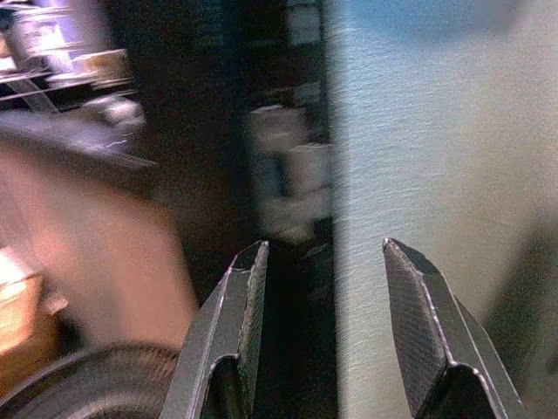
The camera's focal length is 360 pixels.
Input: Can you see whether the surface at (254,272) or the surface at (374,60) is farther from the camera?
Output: Of the pair the surface at (254,272) and the surface at (374,60), the one farther out is the surface at (374,60).
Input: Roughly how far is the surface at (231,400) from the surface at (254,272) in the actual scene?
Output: The straight-line distance between the surface at (231,400) and the surface at (254,272) is 2.9 centimeters.
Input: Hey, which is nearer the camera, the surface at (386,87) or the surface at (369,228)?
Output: Of the surface at (369,228) and the surface at (386,87), the one nearer the lens is the surface at (386,87).
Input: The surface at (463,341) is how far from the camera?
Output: In camera coordinates, the surface at (463,341) has a depth of 6.9 centimeters.
